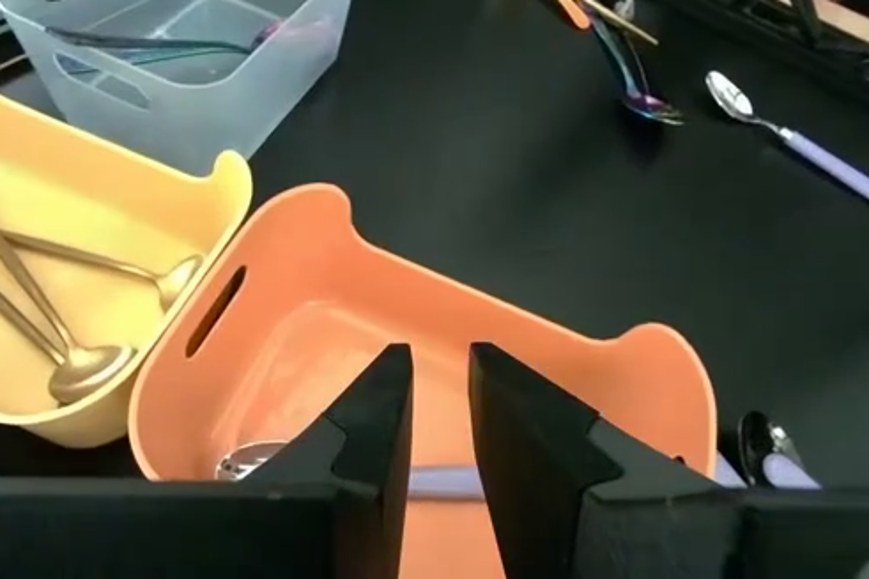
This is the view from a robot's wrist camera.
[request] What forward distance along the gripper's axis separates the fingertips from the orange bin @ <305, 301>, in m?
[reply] Roughly 0.181 meters.
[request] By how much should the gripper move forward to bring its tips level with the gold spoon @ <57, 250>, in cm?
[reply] I'd say 18.6 centimeters.
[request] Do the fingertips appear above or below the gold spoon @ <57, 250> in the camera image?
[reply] In the camera image, the fingertips are below the gold spoon @ <57, 250>.
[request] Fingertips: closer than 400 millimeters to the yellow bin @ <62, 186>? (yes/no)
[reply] Yes
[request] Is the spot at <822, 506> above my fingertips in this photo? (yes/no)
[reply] No.
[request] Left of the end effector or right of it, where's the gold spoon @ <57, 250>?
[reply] That's left.
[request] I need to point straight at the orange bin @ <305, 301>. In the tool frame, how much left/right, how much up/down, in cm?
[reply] The sideways and vertical offset from the gripper's axis to the orange bin @ <305, 301> is 5.2 centimeters to the left and 6.5 centimeters down.
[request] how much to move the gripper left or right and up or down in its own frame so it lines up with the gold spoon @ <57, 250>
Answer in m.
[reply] To line the gripper up with the gold spoon @ <57, 250> in its own frame, it should move 0.182 meters to the left and 0.039 meters down.
